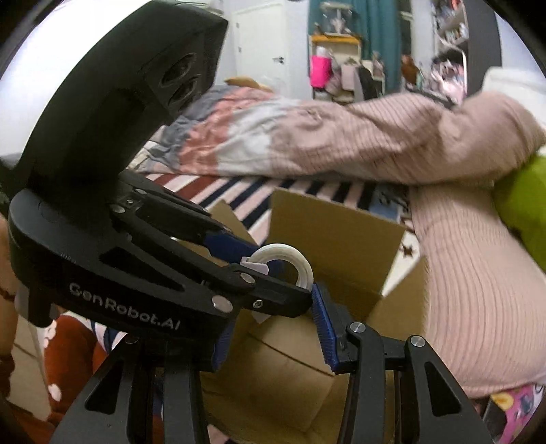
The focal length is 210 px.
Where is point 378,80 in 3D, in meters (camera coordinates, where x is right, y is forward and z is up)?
(1.203, 1.680, 1.713)

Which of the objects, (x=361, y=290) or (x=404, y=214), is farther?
(x=404, y=214)

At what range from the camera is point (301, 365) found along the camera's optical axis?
0.220 metres

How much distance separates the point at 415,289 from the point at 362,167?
1.308 ft

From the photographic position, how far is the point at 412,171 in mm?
378

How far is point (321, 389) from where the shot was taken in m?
0.195

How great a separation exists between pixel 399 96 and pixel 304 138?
25.9 cm

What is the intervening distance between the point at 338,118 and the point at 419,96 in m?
0.207

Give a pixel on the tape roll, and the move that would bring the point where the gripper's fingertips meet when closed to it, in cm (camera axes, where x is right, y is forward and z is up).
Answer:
(290, 260), offset (1.0, -0.7, 2.1)

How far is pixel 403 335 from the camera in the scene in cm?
9.9

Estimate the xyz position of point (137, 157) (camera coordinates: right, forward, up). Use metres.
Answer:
(-0.512, 0.641, 0.283)

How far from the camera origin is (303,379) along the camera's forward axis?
20.6 cm

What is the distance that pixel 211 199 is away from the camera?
49.8cm

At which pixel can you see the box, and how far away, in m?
(334, 239), 0.185 m

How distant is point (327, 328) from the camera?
78mm

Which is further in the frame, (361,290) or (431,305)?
(431,305)

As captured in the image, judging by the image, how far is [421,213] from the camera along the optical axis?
0.368 m

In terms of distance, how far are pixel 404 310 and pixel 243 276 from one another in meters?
0.110

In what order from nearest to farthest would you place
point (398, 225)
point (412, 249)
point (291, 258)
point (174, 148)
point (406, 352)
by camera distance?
point (406, 352) < point (291, 258) < point (398, 225) < point (412, 249) < point (174, 148)
